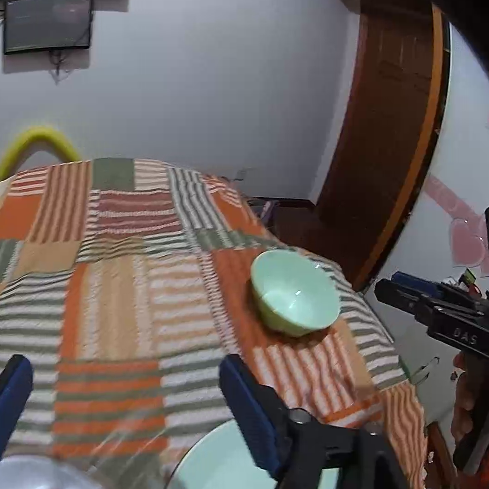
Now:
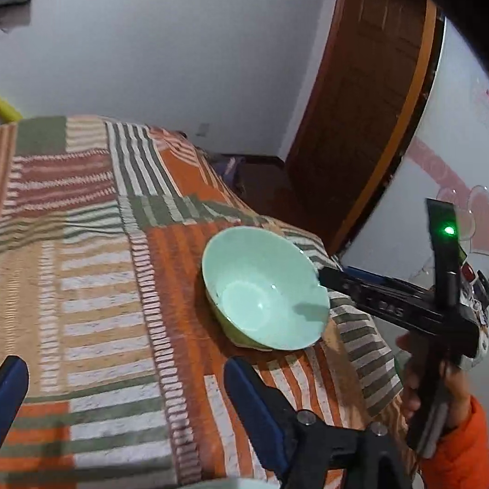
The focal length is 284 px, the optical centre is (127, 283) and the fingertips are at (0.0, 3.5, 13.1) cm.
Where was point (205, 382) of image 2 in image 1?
[254, 350]
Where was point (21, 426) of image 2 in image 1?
[123, 377]
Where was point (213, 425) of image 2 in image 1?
[262, 377]
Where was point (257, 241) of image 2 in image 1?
[289, 260]
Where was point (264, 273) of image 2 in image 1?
[294, 282]
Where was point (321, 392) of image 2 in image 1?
[336, 369]
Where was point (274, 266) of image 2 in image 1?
[301, 278]
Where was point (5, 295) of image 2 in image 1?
[108, 289]
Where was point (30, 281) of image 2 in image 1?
[127, 280]
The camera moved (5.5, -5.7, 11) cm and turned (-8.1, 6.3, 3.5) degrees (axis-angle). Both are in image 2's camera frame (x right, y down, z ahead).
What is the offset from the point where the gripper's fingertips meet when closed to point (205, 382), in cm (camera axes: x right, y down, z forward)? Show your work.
Same point in image 1: (254, 350)
Lens distortion: large, but it mostly cancels out here
With the camera's turn undone = (254, 350) rotated by (8.1, -6.3, -3.5) degrees = (218, 300)
Disparity in y = 300 - 382 = -82 px
Pixels from centre = 300 - 283 = 17 px
Depth = (focal length * move down - pixels from centre * move ahead) / disparity = (284 * (-5.7) - 17 * 11) / (-82) = (-1618.8 - 187) / (-82) = -1805.8 / (-82) = 22.0 cm
Right of the camera ~ 6.5 cm
Down from the camera ~ 8.3 cm
Offset = (right, down, depth) - fingertips = (6.5, 8.3, 22.0) - (0.0, 3.5, 13.1) = (6.5, 4.8, 8.9) cm
Between the fingers? no
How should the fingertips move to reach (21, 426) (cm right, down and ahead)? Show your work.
Same point in image 1: (123, 377)
Lens distortion: too large to triangulate
Depth by eye ~ 20.6 cm
Right of the camera ~ -9.0 cm
Down from the camera ~ 12.1 cm
Offset = (right, down, depth) - fingertips = (-9.0, 12.1, 20.6) - (0.0, 3.5, 13.1) = (-9.0, 8.6, 7.5) cm
Between the fingers? no
